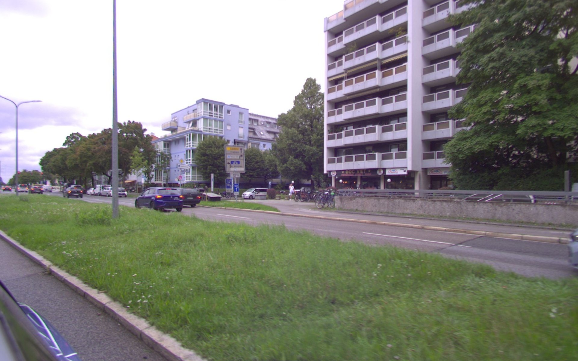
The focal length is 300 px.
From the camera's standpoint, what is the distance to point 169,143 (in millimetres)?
59471

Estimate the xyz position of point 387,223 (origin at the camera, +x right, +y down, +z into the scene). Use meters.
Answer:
(4.34, 1.80, 12.68)

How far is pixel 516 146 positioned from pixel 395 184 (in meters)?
17.7

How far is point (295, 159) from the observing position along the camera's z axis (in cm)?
4405

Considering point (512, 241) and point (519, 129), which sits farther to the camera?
point (519, 129)

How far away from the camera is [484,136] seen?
17.5 m

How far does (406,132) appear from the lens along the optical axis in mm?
29273

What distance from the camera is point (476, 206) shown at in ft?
40.3

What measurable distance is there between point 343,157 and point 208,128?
91.8 feet

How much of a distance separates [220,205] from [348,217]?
11.8 meters

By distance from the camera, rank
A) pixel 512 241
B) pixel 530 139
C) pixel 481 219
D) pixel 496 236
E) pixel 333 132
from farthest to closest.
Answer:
pixel 333 132 > pixel 530 139 > pixel 481 219 > pixel 496 236 > pixel 512 241

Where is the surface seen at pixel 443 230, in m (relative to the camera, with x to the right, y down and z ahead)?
(5.74, 1.80, 10.87)

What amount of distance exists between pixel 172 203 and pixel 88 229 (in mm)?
7631

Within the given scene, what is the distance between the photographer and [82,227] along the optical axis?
9.00m

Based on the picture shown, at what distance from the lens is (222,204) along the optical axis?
26767mm

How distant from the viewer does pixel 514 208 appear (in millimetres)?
11369

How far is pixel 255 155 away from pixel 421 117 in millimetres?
30992

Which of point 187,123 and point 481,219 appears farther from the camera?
point 187,123

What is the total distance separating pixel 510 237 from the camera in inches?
370

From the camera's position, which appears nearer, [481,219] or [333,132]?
[481,219]

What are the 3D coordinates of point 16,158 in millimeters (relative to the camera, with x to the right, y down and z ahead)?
(-27395, -2074, 30655)

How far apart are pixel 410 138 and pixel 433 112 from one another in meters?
4.36

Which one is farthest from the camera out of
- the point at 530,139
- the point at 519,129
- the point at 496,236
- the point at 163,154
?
the point at 163,154
